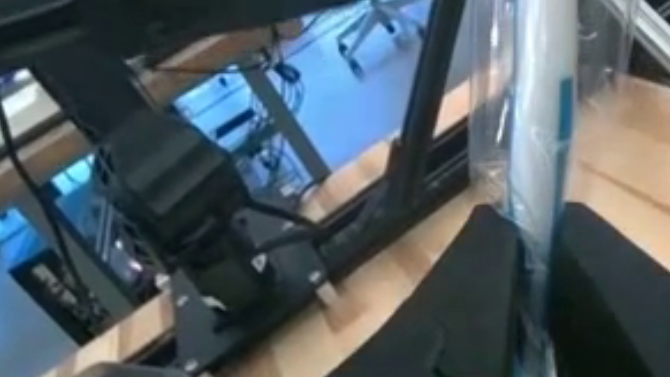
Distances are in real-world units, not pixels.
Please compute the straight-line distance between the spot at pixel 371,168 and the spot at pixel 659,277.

63.1 cm

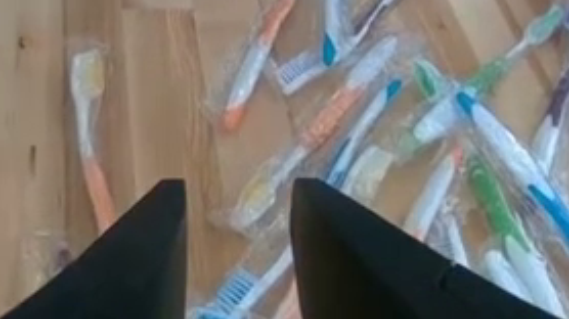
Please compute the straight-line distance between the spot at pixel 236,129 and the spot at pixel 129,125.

5.7 cm

